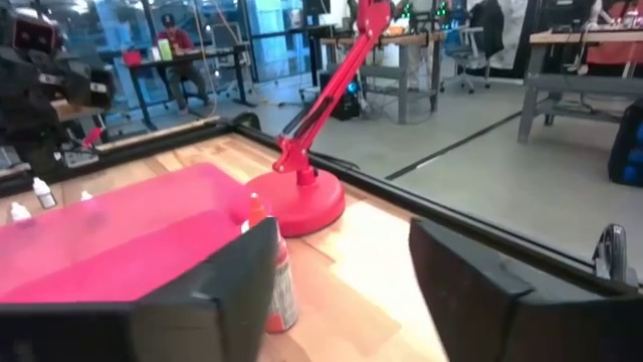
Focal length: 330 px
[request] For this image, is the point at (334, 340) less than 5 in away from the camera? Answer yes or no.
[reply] no
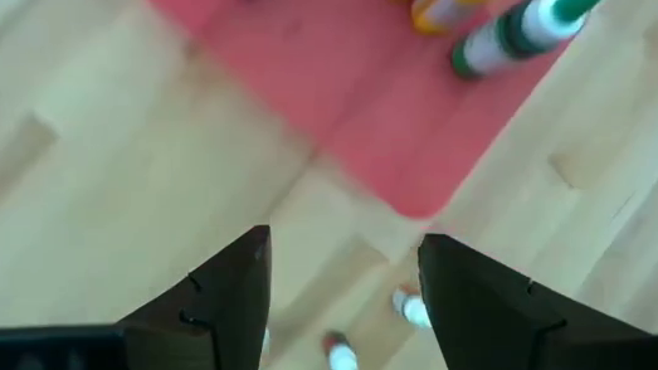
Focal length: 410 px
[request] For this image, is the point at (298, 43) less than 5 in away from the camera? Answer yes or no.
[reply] no
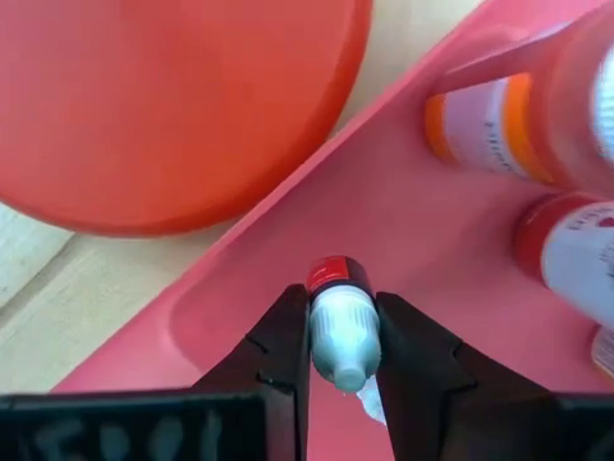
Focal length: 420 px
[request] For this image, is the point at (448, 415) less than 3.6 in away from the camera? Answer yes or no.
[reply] yes
